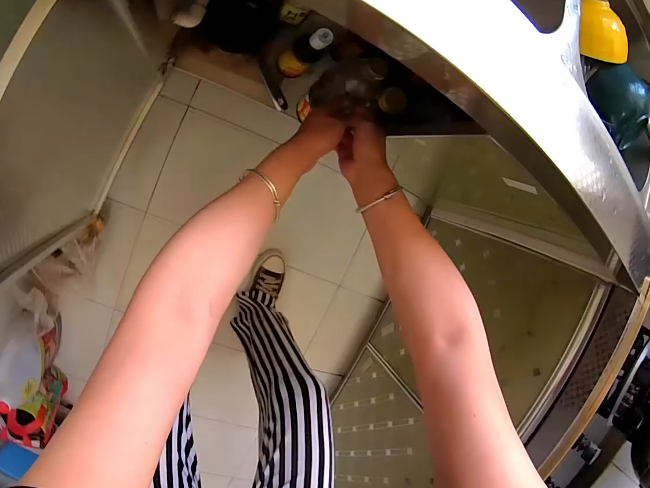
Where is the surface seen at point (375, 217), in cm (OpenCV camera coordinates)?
(5.8, -3.0, 40.2)

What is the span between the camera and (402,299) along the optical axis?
357 millimetres

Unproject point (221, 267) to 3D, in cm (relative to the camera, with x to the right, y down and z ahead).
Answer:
(-8.3, 1.9, 27.9)

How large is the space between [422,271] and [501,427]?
0.557 ft

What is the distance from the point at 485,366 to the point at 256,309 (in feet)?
2.132

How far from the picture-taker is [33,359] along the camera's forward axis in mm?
607

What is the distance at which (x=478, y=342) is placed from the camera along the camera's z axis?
300 millimetres

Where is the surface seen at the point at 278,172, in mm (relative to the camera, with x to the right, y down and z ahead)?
(-46, -72, 354)

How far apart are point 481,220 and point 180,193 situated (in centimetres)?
76.6

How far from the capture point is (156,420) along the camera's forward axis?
173mm

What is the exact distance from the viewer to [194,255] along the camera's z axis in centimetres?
26.1

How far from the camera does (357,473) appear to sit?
0.817m

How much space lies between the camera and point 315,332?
3.444 ft

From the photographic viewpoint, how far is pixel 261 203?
0.329 metres

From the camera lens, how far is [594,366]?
607 millimetres

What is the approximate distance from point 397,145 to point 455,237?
31.4 cm
